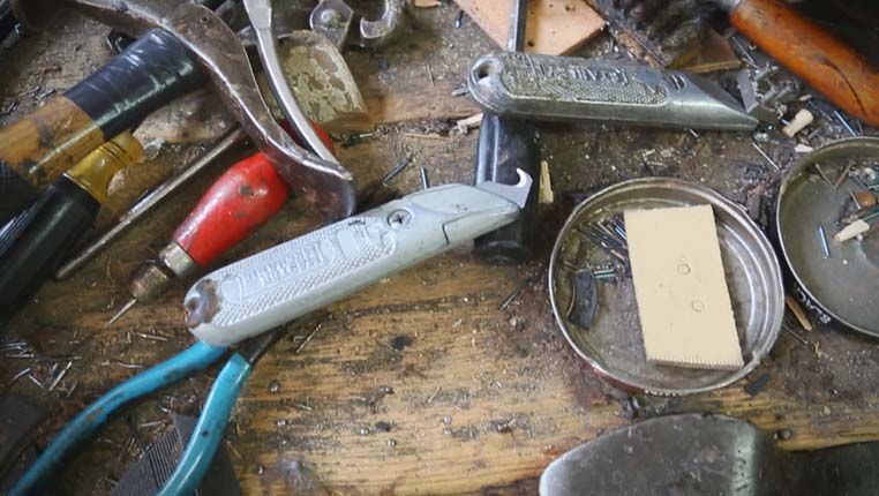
From the look of it, the shallow metal tray at column 621, row 302 is 54 cm from the camera.
Along the camera's viewing axis, the silver utility knife at column 346, row 257 is 50 cm out.
In this image, the depth of the point at column 126, row 134 is roughly 52 cm.
The distance between the lens and the point at column 70, row 207 is 51 cm.
